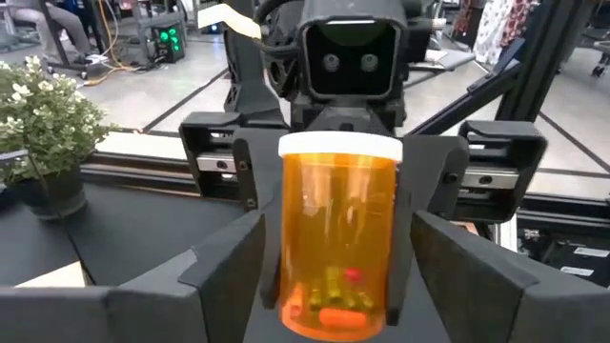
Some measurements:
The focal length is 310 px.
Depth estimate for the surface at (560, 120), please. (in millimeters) Roughly 3002 mm.
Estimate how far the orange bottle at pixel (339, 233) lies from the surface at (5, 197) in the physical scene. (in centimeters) Roughly 62.8 cm.
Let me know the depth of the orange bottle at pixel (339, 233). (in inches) Roughly 3.8 in.
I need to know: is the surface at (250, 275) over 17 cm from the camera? No.
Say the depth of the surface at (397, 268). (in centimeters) Roughly 10.7 cm.
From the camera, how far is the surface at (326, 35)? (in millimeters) Roughly 142 mm.
